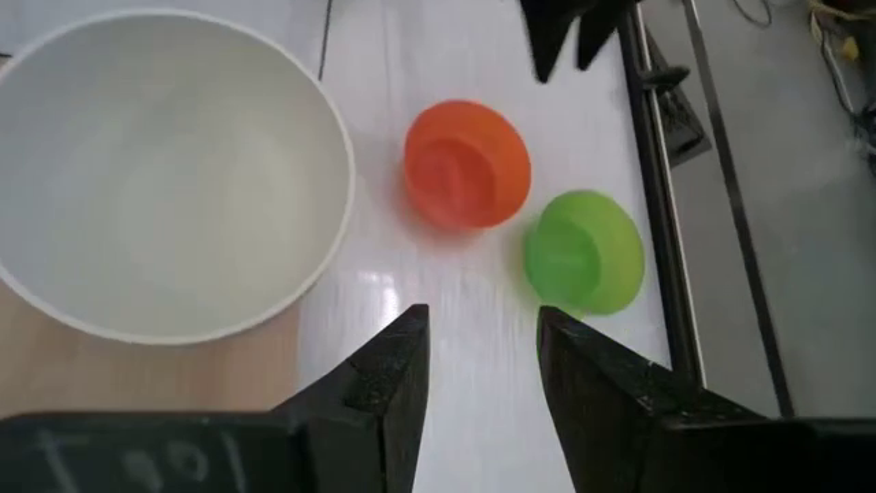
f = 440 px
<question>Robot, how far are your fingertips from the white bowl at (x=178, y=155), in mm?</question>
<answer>226 millimeters</answer>
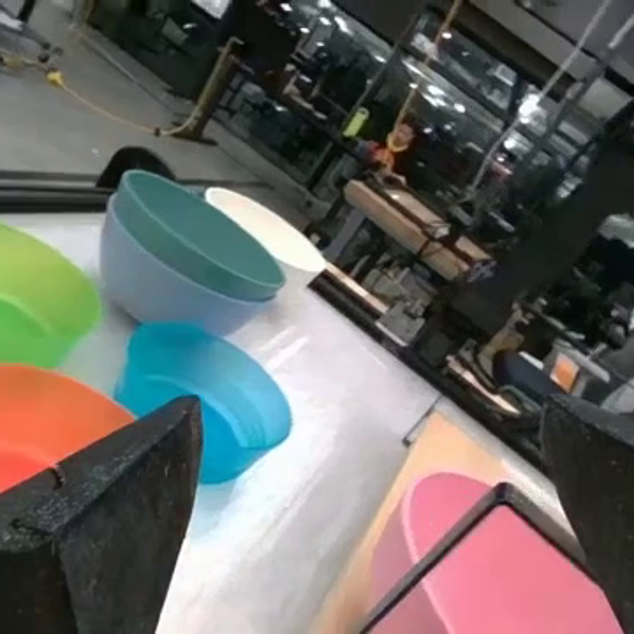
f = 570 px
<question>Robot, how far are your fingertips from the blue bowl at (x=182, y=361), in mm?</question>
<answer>308 millimeters</answer>
